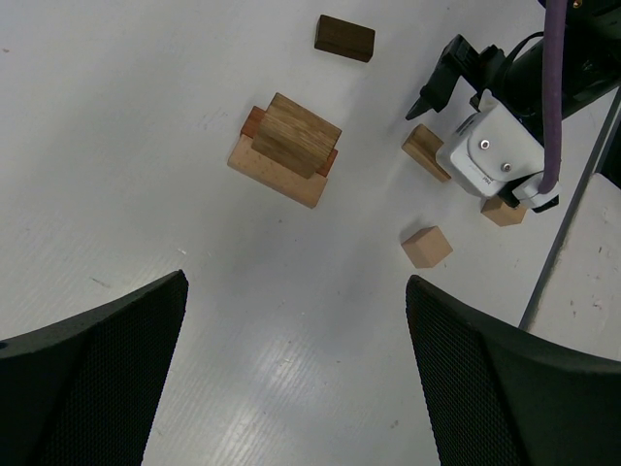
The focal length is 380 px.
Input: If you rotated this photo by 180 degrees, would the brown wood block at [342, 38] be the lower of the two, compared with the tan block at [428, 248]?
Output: yes
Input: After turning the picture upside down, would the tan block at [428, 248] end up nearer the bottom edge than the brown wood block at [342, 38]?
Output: no
